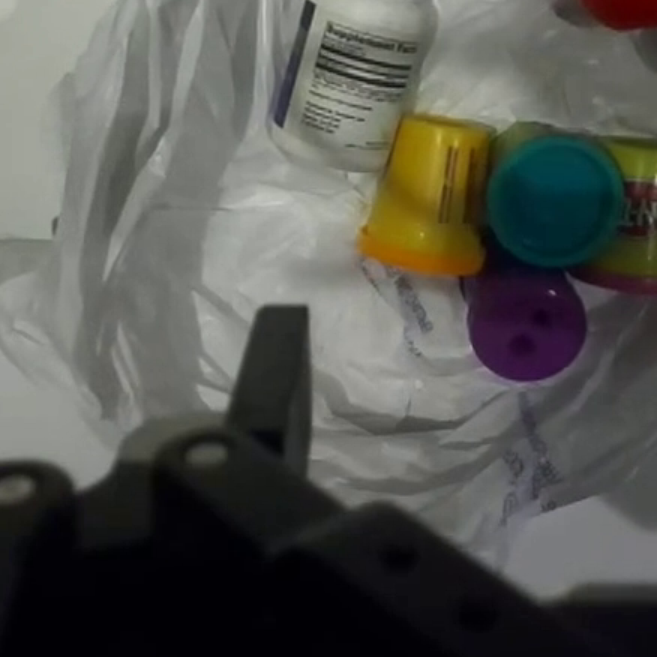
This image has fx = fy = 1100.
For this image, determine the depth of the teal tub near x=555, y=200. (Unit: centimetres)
About 41.1 cm.

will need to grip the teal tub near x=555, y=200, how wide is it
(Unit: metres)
About 0.053 m.

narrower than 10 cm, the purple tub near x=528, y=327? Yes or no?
Yes.

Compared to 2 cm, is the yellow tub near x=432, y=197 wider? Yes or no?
Yes.

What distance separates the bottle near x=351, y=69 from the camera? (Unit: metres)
About 0.393 m.

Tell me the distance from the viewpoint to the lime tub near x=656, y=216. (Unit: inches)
About 16.8 in.

